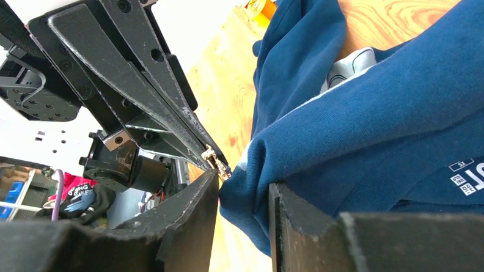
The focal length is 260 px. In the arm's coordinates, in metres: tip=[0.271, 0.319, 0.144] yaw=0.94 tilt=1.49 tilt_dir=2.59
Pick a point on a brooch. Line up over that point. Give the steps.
Brooch: pixel (215, 162)
Going straight down, the gripper lands at: (351, 222)
Error right in the image: about -0.011 m
Error up in the image: about 0.009 m
Image right, in the arm's axes = (cos(yaw), sin(yaw)) = (cos(0.94), sin(0.94)) = (0.590, 0.808)
Image up, in the arm's axes = (-sin(yaw), cos(yaw)) = (-0.808, 0.590)
Move = error right * image right + error up * image up = -0.011 * (0.590, 0.808) + 0.009 * (-0.808, 0.590) = (-0.014, -0.004) m
Target = tip + move = (0.271, 0.319) + (-0.014, -0.004) = (0.257, 0.315) m
Distance to move = sqrt((-0.014)^2 + (-0.004)^2) = 0.015 m
Lined up already (within 0.02 m)? 0.015 < 0.02, so yes
